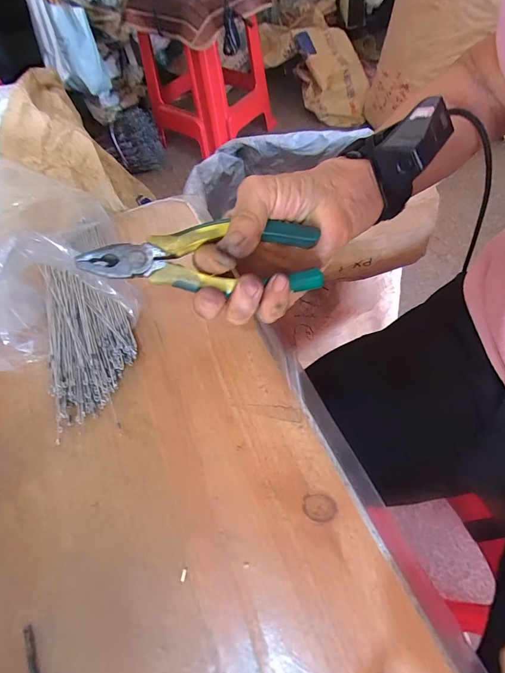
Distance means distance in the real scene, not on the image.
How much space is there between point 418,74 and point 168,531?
1.496 metres

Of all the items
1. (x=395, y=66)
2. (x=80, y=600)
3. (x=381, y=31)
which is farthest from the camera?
(x=381, y=31)

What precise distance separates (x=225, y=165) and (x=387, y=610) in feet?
2.114

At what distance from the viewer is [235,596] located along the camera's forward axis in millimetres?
204

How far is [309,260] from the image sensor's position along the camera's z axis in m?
0.250

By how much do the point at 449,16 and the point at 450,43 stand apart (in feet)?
0.259

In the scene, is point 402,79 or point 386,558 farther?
point 402,79

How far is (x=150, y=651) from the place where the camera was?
19.5cm

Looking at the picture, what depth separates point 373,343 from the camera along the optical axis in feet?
1.330

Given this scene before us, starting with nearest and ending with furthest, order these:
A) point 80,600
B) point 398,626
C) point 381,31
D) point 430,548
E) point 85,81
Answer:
point 398,626 < point 80,600 < point 430,548 < point 85,81 < point 381,31

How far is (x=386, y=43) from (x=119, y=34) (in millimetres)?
1074

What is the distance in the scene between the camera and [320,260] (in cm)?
24.9

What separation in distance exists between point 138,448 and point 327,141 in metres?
0.536

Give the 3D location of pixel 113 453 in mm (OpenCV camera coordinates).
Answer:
(-97, 82, 251)

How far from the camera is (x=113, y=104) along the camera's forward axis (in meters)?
1.636

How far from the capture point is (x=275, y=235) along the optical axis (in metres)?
0.233

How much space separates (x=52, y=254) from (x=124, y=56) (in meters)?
1.997

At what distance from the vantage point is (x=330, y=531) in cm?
21.5

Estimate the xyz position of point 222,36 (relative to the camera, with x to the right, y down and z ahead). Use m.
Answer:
(-0.106, -1.067, 1.214)

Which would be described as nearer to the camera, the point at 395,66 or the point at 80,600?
the point at 80,600

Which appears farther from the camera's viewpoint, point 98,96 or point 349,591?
point 98,96

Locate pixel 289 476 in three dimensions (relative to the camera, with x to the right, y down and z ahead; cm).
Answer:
(2.5, 9.2, 23.4)

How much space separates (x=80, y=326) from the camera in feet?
0.971
